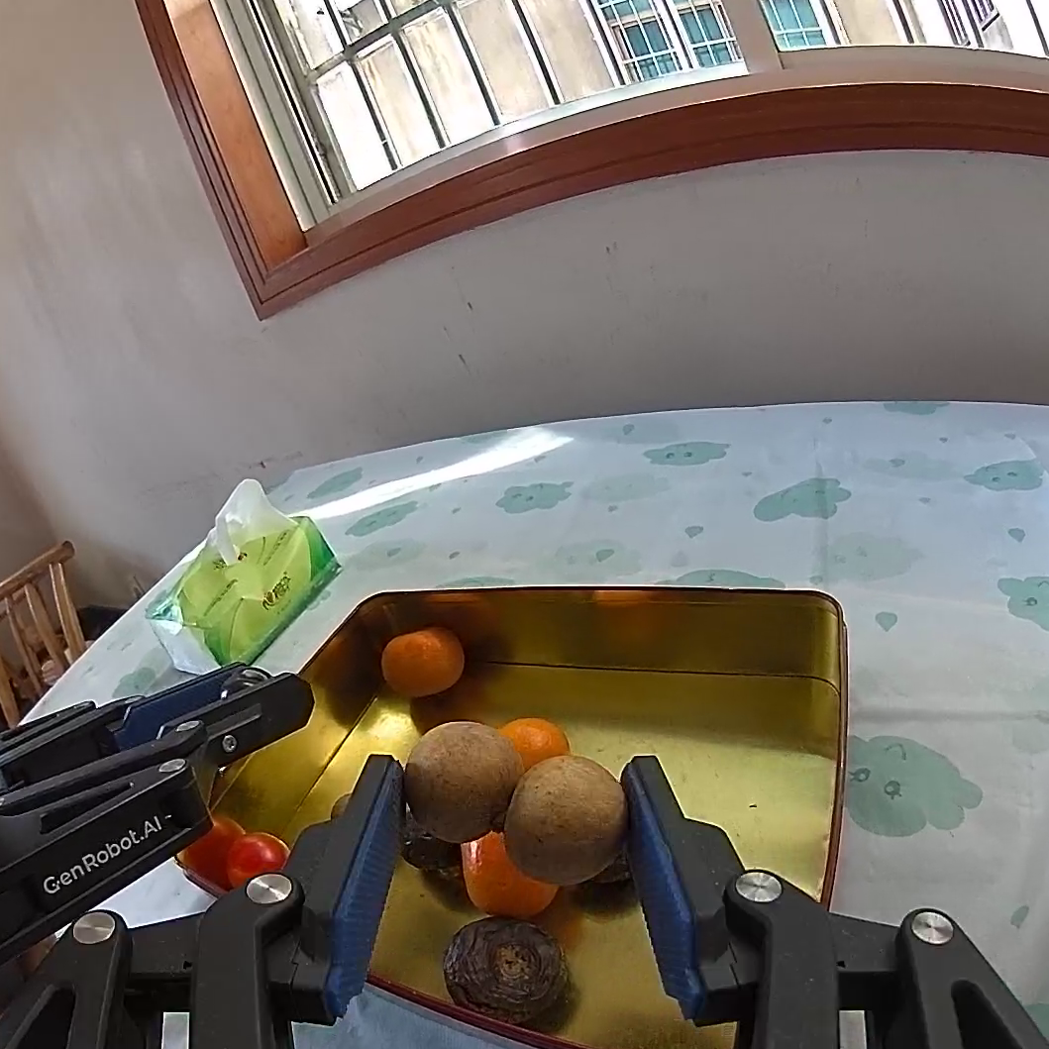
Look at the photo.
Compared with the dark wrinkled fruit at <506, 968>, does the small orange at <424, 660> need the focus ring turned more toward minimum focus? no
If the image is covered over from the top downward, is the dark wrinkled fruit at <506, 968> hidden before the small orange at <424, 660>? no
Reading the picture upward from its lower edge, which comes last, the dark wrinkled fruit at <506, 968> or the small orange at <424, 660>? the small orange
